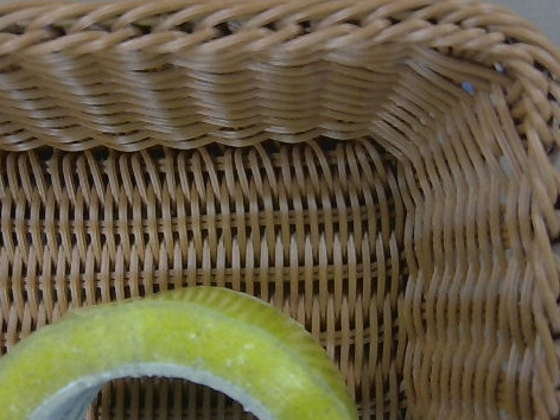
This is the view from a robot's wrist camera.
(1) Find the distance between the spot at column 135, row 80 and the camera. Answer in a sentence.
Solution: The range from the camera to the spot at column 135, row 80 is 16.3 cm.
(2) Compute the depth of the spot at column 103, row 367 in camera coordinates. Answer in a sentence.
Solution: From the viewpoint of this photo, the spot at column 103, row 367 is 13.1 cm away.
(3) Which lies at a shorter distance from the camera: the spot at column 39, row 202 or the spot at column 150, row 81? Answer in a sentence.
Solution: In the comparison between the spot at column 39, row 202 and the spot at column 150, row 81, the closer to the camera is the spot at column 150, row 81.
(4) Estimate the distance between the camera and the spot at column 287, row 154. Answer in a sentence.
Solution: In this image, the depth of the spot at column 287, row 154 is roughly 19.9 cm.
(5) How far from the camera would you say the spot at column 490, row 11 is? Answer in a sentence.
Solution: The spot at column 490, row 11 sits 14.5 cm from the camera.
